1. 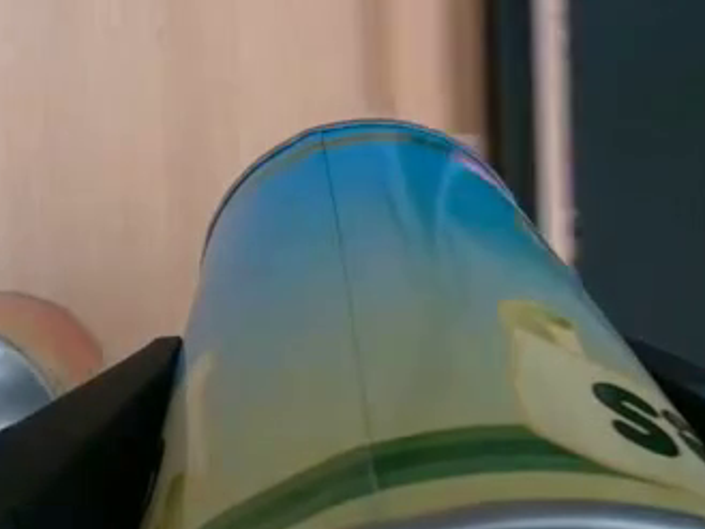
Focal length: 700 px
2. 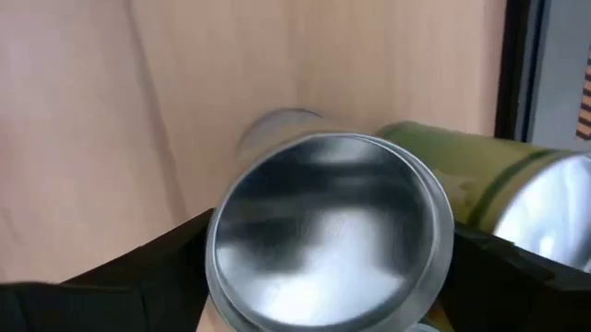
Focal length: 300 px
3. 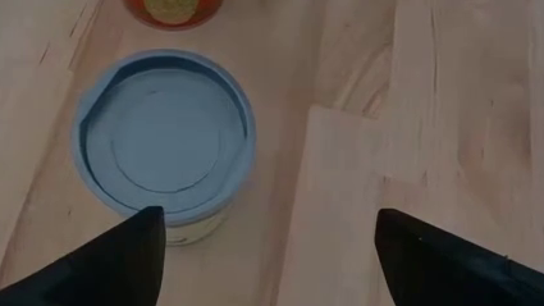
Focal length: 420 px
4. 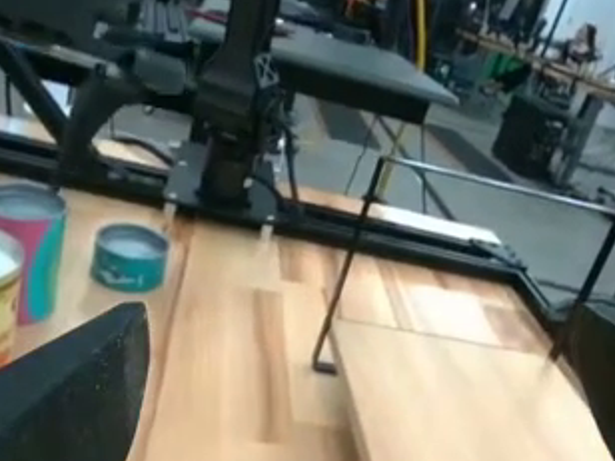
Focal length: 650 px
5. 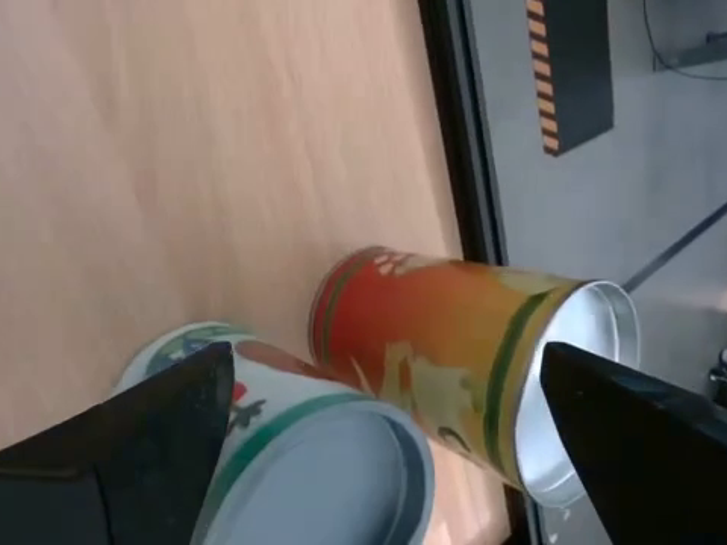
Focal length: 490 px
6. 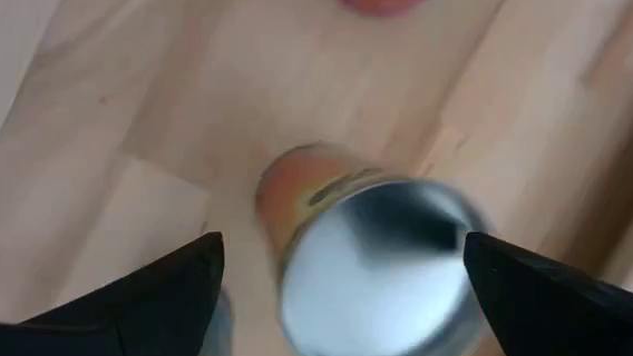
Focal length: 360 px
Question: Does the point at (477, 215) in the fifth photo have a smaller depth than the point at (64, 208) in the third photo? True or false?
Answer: False

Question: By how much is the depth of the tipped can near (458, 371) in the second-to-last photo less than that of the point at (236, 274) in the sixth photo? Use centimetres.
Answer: 5.4 cm

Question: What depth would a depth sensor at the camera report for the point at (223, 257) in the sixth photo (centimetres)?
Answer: 10.3 cm

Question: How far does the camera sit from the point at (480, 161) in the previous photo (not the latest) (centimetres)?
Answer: 29.5 cm

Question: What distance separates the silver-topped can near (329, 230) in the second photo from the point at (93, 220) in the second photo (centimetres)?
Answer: 19.0 cm

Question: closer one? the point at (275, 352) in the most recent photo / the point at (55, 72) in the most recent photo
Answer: The point at (55, 72) in the most recent photo

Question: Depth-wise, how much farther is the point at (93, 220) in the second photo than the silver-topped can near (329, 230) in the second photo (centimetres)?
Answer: 11.9 cm

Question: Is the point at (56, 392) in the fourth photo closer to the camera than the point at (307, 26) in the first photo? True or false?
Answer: True

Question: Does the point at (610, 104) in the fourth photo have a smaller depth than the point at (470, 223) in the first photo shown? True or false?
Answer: False

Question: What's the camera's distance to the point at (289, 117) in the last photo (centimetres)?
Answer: 18.6 cm

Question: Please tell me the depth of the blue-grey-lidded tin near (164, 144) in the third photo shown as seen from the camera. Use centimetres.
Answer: 15.3 cm

